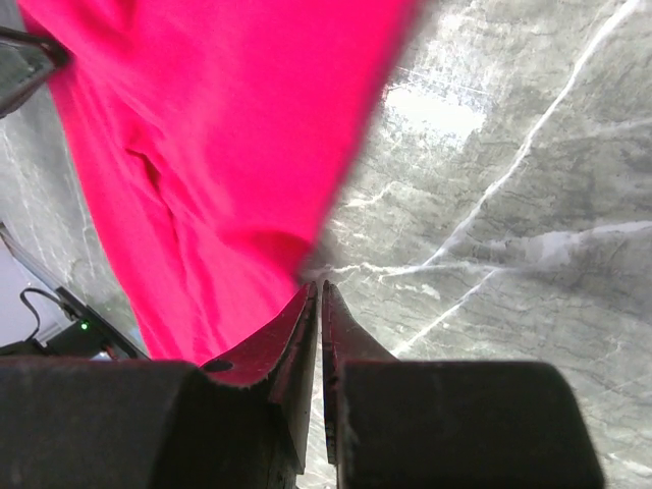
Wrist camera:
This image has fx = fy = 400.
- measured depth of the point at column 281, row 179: 7 inches.
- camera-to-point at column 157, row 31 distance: 7 inches.
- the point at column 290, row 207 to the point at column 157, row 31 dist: 4 inches.
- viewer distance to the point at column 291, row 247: 8 inches.
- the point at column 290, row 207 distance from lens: 8 inches.
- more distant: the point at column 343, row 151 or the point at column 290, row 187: The point at column 290, row 187.
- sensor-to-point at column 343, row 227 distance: 7 inches.
